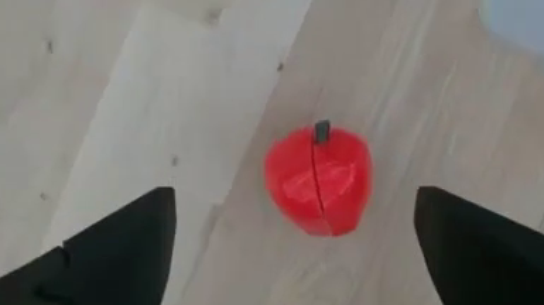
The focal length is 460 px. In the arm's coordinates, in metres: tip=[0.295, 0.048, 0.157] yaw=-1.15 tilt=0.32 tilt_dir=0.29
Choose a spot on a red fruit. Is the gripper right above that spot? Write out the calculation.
Red fruit: at (318, 170)
Going straight down, the gripper lands at: (266, 158)
Offset right in the image ≈ 0.025 m
Offset up in the image ≈ -0.005 m
Image right, in the arm's axes = (cos(yaw), sin(yaw)) = (cos(-1.15), sin(-1.15)) = (0.408, -0.913)
Image up, in the arm's axes = (-sin(yaw), cos(yaw)) = (0.913, 0.408)
Move = offset right × image right + offset up × image up = 0.025 × (0.408, -0.913) + (-0.005) × (0.913, 0.408) = (0.006, -0.025) m
Target = tip + move = (0.295, 0.048) + (0.006, -0.025) = (0.301, 0.023) m
Length of the move = √(0.006² + (-0.025)²) = 0.026 m
Lined up (within 0.02 m)? 0.026 ≥ 0.02, so no
